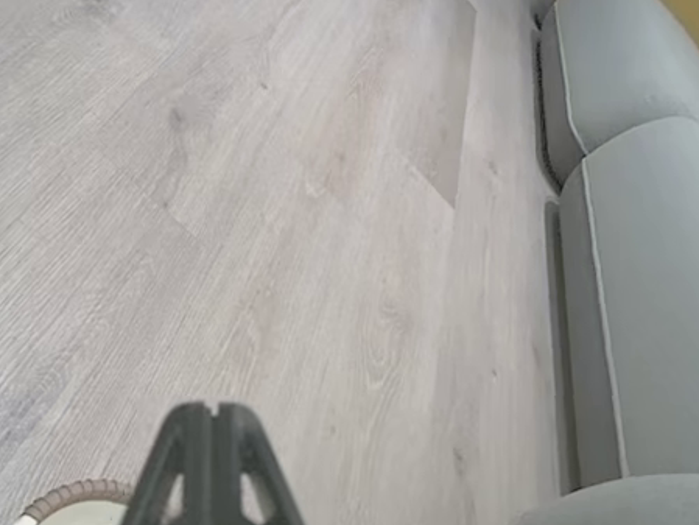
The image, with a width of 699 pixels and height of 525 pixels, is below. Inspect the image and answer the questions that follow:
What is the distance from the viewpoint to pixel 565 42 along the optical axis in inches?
96.53

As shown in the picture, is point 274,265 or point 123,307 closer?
point 123,307

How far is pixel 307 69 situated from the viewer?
1302 millimetres

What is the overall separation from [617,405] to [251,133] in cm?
67.5

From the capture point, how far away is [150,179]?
0.84 m

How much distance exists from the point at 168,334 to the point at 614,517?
444 millimetres

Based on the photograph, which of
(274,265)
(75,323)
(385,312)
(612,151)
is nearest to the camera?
(75,323)

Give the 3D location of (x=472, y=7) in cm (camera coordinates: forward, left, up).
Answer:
(241.4, -35.0, 75.6)

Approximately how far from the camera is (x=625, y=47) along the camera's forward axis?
84.08 inches

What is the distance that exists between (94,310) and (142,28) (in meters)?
0.47

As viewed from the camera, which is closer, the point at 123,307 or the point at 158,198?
the point at 123,307

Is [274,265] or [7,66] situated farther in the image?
[274,265]

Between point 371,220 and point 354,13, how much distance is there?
628 mm

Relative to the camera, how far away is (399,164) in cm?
138.4

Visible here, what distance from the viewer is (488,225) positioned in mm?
1539

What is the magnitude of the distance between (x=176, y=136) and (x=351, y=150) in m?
0.41

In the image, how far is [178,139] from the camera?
0.92m

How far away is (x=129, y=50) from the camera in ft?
3.09

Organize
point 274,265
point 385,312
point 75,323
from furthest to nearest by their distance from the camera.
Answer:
point 385,312
point 274,265
point 75,323

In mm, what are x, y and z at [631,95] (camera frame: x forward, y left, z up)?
(1914, -640, 382)

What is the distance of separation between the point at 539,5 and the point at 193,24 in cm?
237.7

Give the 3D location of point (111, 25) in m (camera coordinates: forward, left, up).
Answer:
(0.945, 0.300, 0.298)

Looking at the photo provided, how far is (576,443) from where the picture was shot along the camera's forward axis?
4.264 ft
